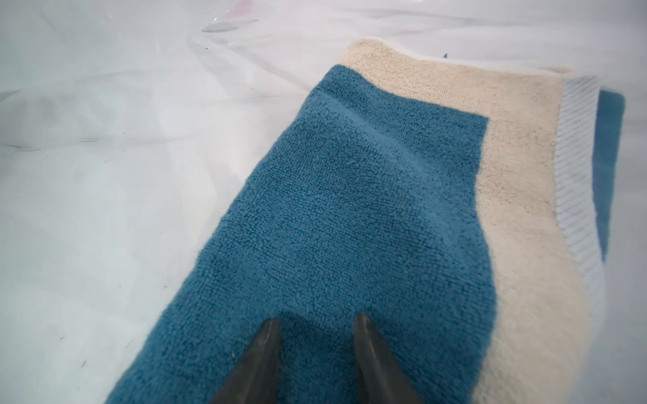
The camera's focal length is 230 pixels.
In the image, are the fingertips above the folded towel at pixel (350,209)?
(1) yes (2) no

(2) no

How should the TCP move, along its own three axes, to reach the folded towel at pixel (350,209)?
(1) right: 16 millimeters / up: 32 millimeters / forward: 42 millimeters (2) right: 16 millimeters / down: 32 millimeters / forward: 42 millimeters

(1) right: 16 millimeters / up: 32 millimeters / forward: 42 millimeters

